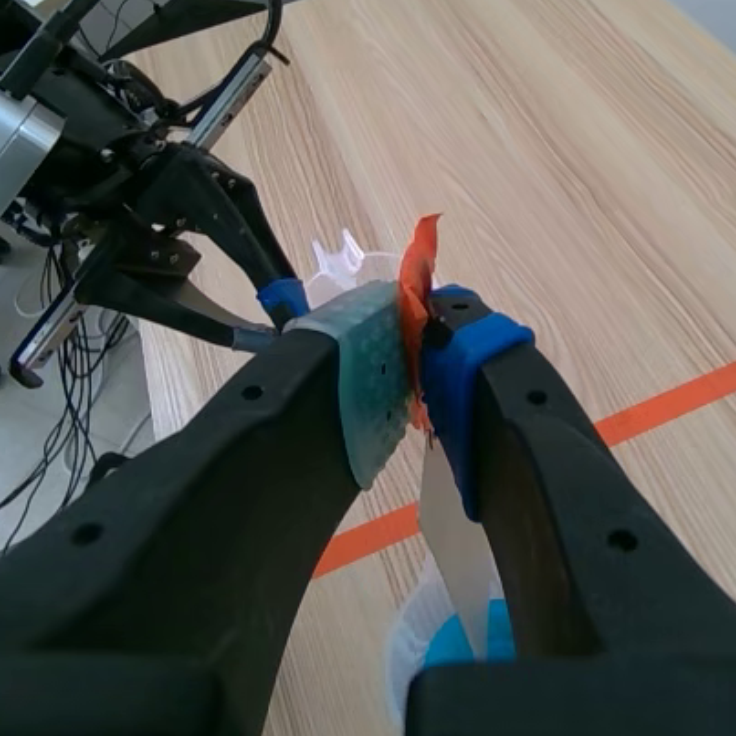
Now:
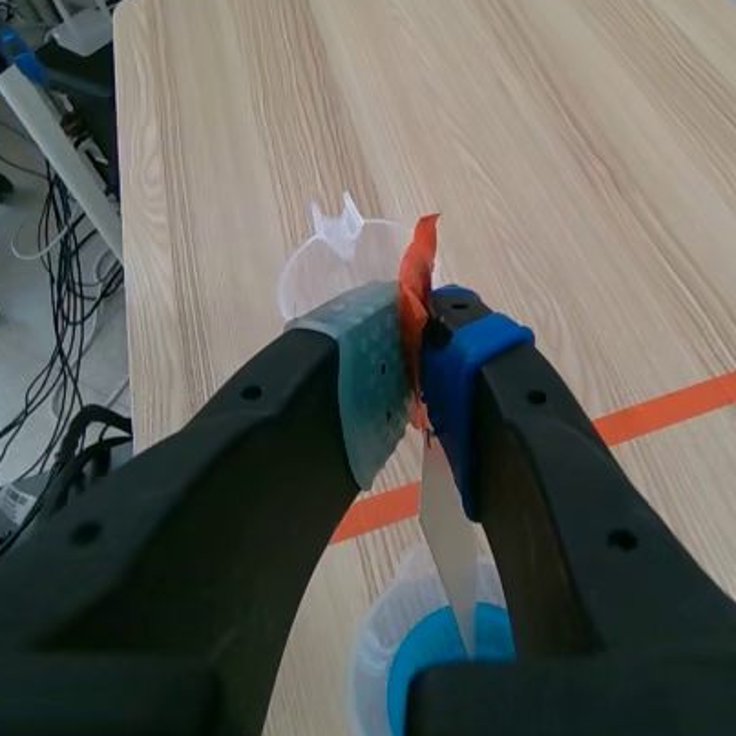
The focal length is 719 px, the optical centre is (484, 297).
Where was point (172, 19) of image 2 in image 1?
[164, 75]
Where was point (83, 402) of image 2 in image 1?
[96, 453]
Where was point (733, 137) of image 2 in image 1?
[703, 149]
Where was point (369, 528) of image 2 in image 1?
[391, 542]
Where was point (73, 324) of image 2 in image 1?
[81, 377]
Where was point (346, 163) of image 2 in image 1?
[340, 201]
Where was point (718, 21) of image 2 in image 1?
[682, 40]
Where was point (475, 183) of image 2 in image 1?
[465, 211]
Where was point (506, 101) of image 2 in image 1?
[488, 131]
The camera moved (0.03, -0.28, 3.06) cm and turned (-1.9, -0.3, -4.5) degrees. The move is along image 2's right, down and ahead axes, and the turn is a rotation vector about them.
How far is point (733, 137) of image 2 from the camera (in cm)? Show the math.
Same point in image 1: (703, 149)
Lens distortion: small
With the camera's turn undone = (703, 149) rotated by (1.9, 0.3, 4.5) degrees = (721, 142)
Disparity in x = 721 − 733 = -12 px
Pixels from centre = 721 − 484 = 237 px
Depth = (focal length × move right − pixels from centre × move ahead) ÷ disparity = (719 × 0.03 − 237 × 3.06) ÷ (-12) = (21.57 − 725.22) ÷ (-12) = -703.65 ÷ (-12) = 58.6 cm
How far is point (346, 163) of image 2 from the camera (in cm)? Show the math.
Same point in image 1: (340, 201)
Lens distortion: small
With the camera's turn undone = (340, 201) rotated by (1.9, 0.3, 4.5) degrees = (352, 166)
Disparity in x = 352 − 346 = 6 px, too small to triangulate
Estimated depth ≈ 59.8 cm
